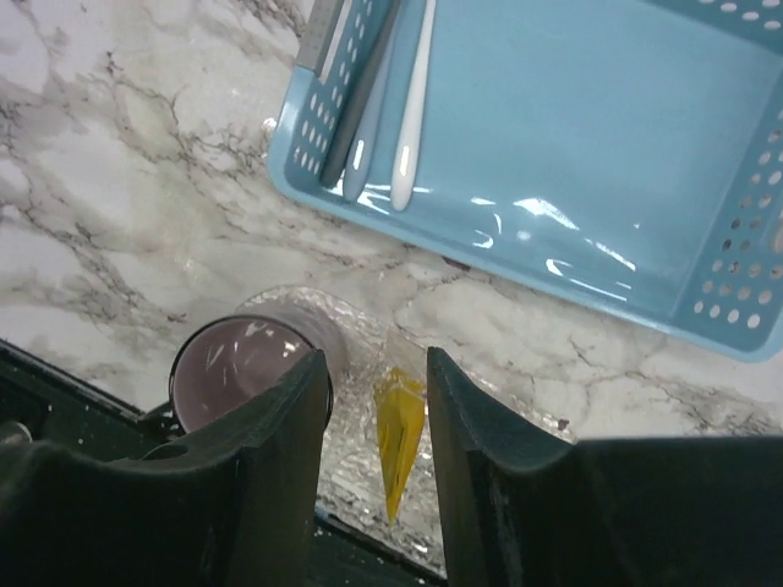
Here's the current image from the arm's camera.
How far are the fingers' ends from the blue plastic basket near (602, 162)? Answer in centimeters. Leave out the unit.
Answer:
25.6
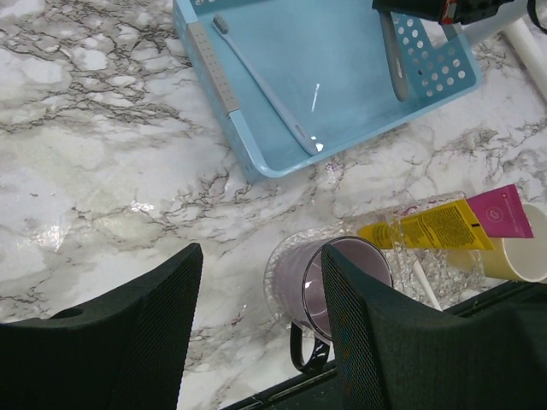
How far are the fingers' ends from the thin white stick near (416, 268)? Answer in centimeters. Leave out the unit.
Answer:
24.0
